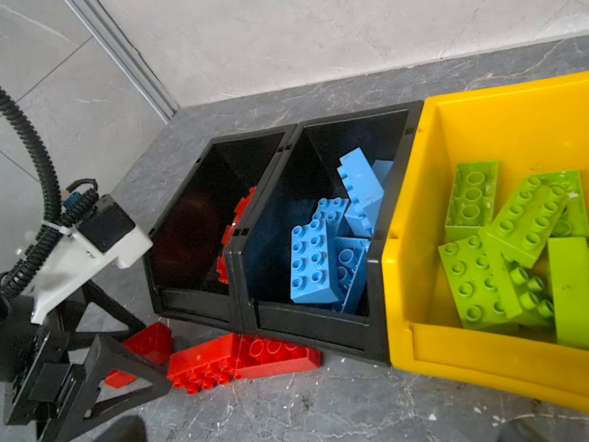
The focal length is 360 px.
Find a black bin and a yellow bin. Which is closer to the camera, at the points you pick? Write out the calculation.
Black bin: pixel (378, 131), depth ~ 30.2 cm
Yellow bin: pixel (564, 122), depth ~ 24.1 cm
Comparison: 24.1 < 30.2
Answer: yellow bin
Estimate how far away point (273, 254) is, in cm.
29.4
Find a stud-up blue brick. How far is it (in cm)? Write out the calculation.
Location: (314, 253)
Opposite edges: (291, 266), (336, 259)
Span in the image = sqrt((336 - 291)**2 + (266 - 259)**2) = 46 px
Actual span ~ 3.5 cm
Distance = focal length * actual span / span in the image = 360 * 3.5 / 46 = 27.4 cm
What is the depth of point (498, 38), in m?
0.43
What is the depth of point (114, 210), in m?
0.27
